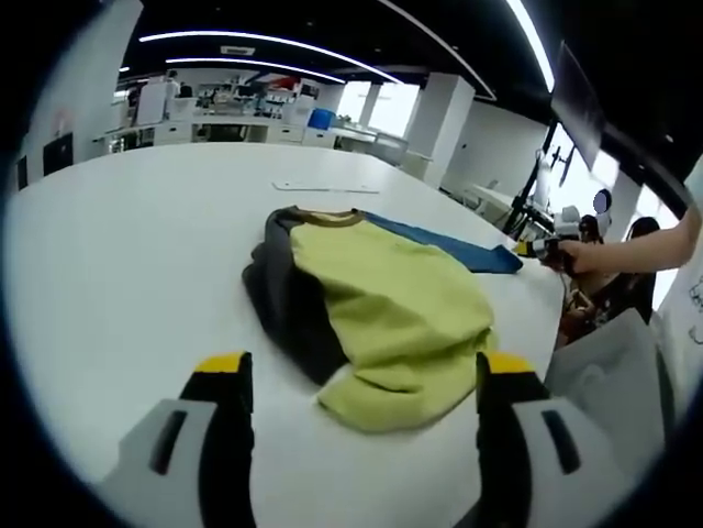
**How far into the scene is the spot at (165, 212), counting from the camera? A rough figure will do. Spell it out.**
Eleven inches

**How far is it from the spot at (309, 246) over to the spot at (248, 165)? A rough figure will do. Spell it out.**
Seventeen inches

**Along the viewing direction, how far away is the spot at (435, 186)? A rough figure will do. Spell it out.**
One hundred seventy-eight inches

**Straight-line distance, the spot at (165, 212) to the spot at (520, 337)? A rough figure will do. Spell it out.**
Twenty-four inches

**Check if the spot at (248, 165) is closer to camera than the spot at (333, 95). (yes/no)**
Yes

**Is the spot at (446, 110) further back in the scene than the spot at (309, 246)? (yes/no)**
Yes

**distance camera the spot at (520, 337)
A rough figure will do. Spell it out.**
Eleven inches

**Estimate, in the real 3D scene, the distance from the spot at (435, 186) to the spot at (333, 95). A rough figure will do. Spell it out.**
One hundred ninety inches

